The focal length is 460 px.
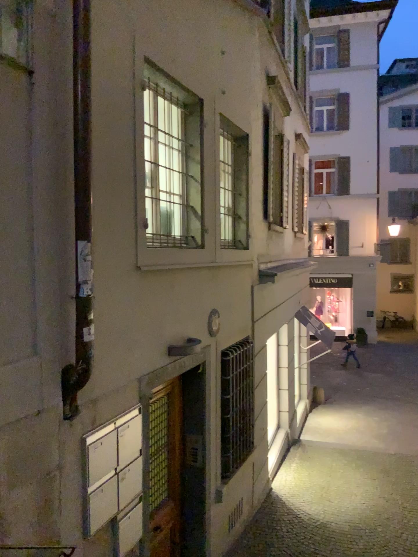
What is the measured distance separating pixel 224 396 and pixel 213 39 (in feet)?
12.1

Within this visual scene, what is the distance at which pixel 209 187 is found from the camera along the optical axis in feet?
15.1

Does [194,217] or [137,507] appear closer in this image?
[137,507]

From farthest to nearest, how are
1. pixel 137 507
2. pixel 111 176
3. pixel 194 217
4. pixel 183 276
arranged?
pixel 194 217
pixel 183 276
pixel 137 507
pixel 111 176

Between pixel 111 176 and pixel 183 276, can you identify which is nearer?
pixel 111 176

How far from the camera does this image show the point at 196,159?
14.4 ft

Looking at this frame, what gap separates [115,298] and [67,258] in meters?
0.59

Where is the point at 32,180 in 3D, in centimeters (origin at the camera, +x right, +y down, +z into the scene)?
(-89, -47, 234)

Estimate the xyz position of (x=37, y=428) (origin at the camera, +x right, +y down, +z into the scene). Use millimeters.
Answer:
(-887, 810, 2389)

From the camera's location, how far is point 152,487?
3.94 meters

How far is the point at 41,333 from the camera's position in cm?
242

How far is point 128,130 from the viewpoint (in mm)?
3141

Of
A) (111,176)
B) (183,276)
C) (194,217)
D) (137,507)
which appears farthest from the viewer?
(194,217)

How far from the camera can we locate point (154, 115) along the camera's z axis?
377 cm

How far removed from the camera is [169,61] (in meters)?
3.71

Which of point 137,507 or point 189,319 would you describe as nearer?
point 137,507

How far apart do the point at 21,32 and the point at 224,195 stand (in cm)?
297

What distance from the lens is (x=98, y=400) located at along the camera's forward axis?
9.51 ft

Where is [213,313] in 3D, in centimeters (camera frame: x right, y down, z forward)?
(5, 41, 461)

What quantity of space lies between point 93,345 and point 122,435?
0.70m

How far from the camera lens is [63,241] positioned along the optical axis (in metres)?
2.55

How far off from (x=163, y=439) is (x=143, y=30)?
3334mm

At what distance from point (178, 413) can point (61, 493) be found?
1867 mm
